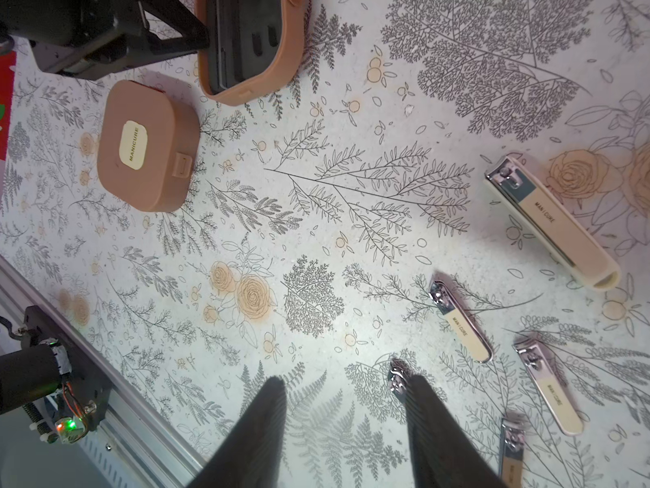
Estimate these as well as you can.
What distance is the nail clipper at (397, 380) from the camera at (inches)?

7.5 in

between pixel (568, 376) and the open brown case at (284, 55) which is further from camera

the open brown case at (284, 55)

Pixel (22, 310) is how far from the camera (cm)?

46.1 cm

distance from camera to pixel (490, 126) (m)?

0.167 m

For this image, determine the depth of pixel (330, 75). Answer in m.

0.212 m

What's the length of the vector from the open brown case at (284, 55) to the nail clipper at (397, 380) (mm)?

231 mm

